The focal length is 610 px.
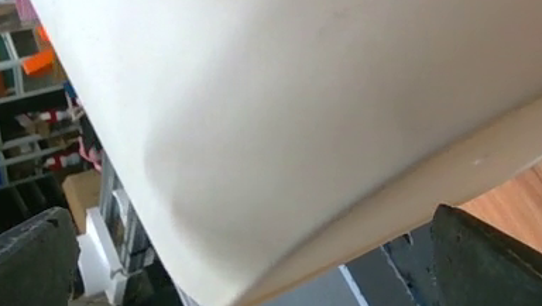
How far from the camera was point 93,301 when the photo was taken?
117.4cm

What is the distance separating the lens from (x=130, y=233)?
0.949 metres

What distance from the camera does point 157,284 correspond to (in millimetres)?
1149

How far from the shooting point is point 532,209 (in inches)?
11.35

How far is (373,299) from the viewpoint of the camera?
1.388 feet

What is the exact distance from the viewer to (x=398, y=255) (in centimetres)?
38.7

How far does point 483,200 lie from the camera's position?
12.32 inches

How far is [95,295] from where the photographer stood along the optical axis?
45.60 inches

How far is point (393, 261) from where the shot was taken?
39.2cm
